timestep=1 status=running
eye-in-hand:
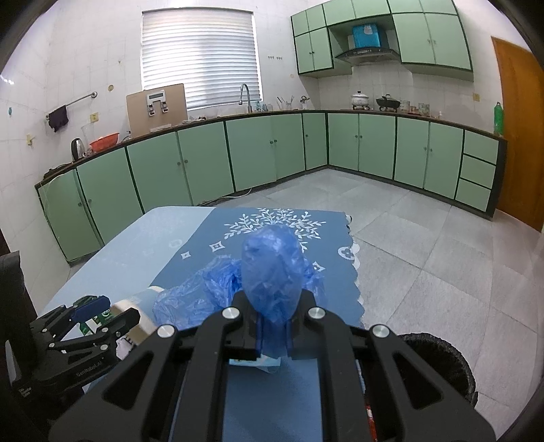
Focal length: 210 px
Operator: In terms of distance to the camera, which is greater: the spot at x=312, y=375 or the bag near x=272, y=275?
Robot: the spot at x=312, y=375
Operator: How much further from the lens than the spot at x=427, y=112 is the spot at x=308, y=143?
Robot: 87.8 centimetres
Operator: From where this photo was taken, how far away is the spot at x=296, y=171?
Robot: 226.9 centimetres
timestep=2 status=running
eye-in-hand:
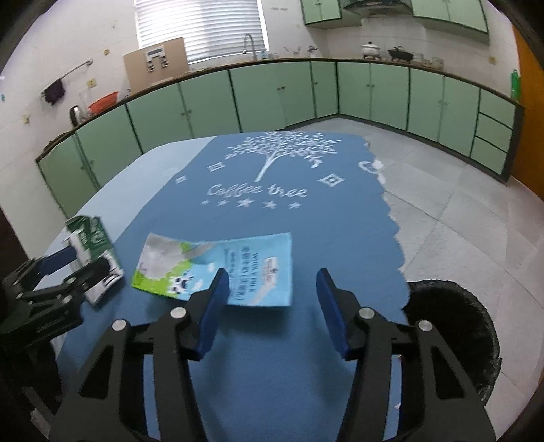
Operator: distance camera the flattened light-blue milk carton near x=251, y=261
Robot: 12.2 centimetres
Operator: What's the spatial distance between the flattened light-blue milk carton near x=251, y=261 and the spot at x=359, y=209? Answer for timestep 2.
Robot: 13.5 centimetres
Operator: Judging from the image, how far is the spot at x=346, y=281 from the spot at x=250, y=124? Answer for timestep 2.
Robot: 184.9 centimetres
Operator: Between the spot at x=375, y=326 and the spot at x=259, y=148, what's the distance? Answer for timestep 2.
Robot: 35.4 centimetres
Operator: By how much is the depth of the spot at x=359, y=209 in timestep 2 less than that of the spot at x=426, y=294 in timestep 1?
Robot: 52.9 centimetres
